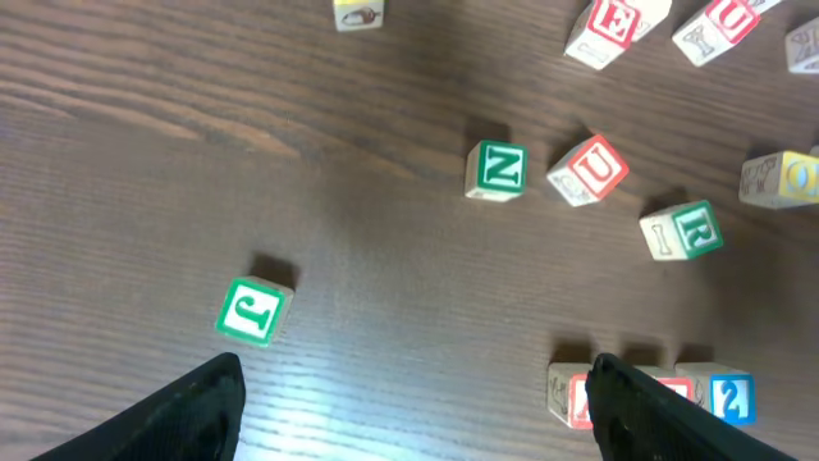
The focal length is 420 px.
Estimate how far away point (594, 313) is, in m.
0.276
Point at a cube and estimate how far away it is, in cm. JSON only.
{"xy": [590, 172], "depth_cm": 25.1}
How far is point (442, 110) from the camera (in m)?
0.274
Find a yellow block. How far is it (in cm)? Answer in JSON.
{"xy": [800, 165], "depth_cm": 26.7}
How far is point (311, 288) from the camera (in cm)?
25.7
